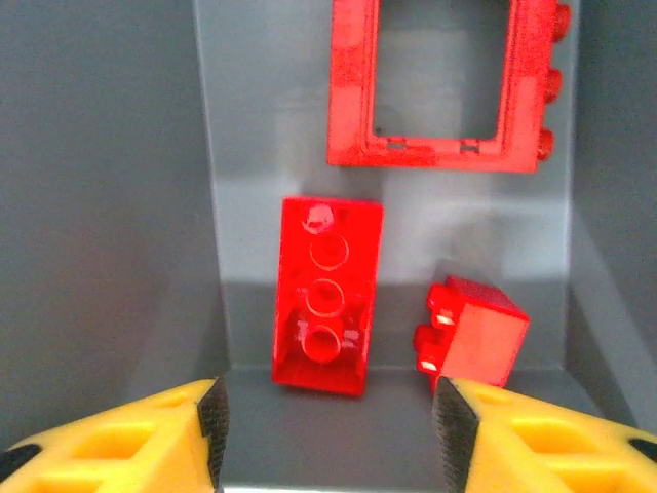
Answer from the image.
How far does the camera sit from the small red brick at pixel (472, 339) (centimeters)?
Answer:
About 11.8 centimeters
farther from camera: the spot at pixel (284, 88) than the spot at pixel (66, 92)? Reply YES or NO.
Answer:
YES
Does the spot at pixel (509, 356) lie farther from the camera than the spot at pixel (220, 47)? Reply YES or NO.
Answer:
NO
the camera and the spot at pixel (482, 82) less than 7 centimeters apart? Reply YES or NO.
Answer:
NO
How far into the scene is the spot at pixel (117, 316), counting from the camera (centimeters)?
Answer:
About 10.1 centimeters
